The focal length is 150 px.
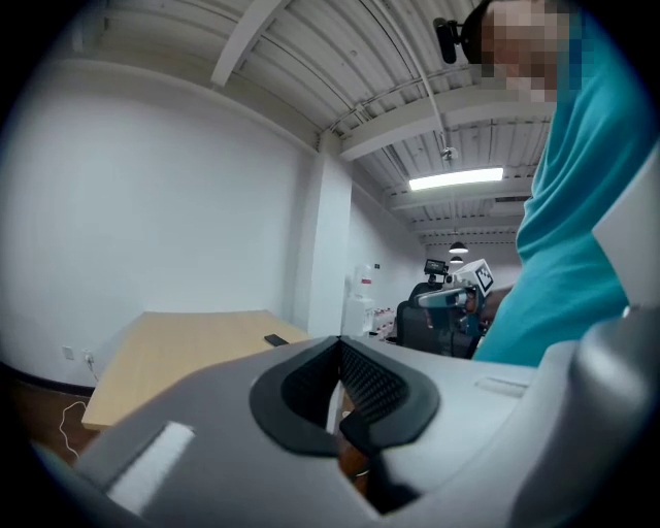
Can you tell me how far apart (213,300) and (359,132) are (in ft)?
7.223

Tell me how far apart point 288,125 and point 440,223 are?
4.440m

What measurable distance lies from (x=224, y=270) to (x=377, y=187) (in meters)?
2.842

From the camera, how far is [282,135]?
1342 mm

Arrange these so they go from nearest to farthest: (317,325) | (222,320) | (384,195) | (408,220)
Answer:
(222,320)
(317,325)
(384,195)
(408,220)

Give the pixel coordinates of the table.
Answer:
[174, 347]

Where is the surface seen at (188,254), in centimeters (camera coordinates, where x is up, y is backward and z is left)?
(5.9, -87.7, 100.7)

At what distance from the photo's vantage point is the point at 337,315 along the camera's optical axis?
1701mm

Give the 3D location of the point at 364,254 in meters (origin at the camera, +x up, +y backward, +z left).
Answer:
(0.140, -2.559, -0.565)

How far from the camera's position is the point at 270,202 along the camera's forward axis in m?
1.338

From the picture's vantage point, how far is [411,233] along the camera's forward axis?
461.2 centimetres

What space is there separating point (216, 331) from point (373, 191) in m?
2.913

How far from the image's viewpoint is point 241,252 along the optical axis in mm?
1173

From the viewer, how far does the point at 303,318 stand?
1445 millimetres

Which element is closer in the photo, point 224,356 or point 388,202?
point 224,356

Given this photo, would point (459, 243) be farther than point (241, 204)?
Yes

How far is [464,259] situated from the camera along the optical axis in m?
4.768

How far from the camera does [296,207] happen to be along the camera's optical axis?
5.085 ft
